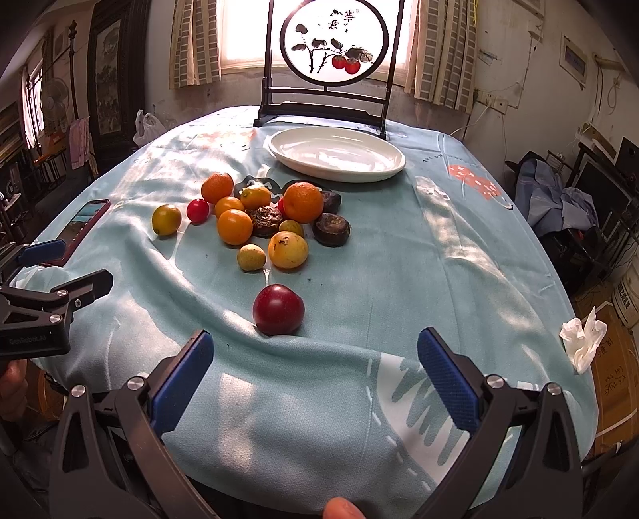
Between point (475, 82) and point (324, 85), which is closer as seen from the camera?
point (324, 85)

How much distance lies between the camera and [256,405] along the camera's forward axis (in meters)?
0.136

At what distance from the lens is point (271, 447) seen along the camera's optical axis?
11.6cm

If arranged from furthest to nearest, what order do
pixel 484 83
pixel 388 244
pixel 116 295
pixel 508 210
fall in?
pixel 484 83, pixel 508 210, pixel 388 244, pixel 116 295

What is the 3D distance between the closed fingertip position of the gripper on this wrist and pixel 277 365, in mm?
58

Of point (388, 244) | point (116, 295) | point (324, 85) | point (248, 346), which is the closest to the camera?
point (248, 346)

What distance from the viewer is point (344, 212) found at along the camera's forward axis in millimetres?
318

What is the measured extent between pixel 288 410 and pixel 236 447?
4.4 cm

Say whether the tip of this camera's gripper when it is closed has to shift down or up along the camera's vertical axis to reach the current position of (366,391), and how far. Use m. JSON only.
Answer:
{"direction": "down", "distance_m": 0.051}

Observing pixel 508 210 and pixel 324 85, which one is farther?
pixel 324 85

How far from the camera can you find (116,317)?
164 millimetres

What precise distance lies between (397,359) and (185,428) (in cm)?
15.2

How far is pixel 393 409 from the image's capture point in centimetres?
13.6

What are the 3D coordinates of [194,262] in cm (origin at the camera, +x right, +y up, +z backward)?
(-13.0, -0.2, -23.9)

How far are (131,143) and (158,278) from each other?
1.548 metres

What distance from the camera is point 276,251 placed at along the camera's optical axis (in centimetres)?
22.7

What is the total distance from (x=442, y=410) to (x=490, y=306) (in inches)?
5.36

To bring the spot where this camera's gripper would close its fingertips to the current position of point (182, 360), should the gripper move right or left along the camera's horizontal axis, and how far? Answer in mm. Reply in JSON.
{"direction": "left", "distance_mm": 53}

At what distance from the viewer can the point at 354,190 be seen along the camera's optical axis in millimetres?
368

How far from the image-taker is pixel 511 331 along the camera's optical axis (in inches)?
7.35

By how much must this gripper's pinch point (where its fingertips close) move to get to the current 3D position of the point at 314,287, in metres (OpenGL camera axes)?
(-0.003, 0.012, -0.097)

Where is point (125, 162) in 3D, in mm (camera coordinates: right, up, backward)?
(-452, 232, -414)

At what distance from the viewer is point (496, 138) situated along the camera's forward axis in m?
0.961

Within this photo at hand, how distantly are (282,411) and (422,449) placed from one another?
98 mm

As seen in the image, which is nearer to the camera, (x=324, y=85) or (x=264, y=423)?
(x=264, y=423)

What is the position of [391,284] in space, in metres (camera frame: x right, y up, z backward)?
(0.074, -0.024, -0.233)
